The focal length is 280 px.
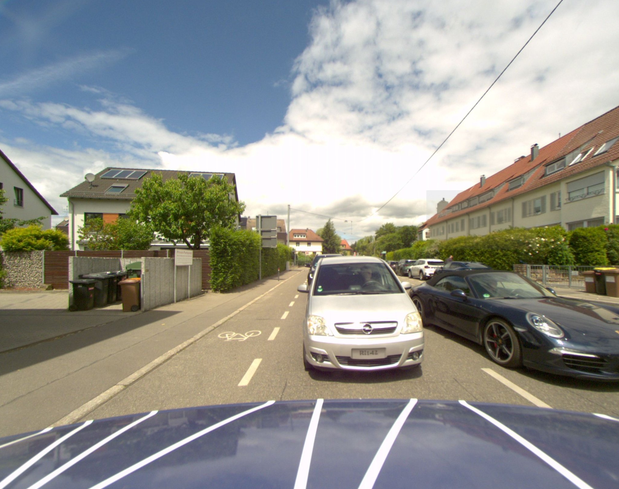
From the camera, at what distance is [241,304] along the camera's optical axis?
10.4 m

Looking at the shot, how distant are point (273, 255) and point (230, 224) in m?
9.11

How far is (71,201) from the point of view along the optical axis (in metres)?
23.6

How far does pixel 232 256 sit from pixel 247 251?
2226 mm

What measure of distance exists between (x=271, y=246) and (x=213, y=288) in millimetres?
7799

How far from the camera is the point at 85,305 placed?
8.32 m

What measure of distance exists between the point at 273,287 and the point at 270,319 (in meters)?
8.76

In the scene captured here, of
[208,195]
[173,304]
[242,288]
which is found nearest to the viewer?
[173,304]

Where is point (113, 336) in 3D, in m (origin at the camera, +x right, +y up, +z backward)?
(-4.41, -2.06, -6.27)

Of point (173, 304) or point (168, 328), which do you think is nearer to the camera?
point (168, 328)

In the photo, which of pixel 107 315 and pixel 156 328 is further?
pixel 107 315

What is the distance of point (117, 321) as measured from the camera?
753cm

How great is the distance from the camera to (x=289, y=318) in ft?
25.6

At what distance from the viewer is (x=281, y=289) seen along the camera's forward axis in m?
15.7

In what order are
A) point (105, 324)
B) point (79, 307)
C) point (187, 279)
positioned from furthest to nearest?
point (187, 279) > point (79, 307) > point (105, 324)

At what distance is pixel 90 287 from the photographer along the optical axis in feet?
27.7

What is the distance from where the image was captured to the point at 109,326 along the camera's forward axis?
7031 mm

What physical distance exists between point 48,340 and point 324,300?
579 cm

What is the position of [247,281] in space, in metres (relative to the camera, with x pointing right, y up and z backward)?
(-3.54, -2.10, -15.76)

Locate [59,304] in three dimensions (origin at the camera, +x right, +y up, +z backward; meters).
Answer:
(-9.20, -2.21, -10.42)

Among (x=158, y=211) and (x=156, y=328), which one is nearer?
(x=156, y=328)

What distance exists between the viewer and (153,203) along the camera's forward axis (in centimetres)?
1409

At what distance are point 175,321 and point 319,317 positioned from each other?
564cm
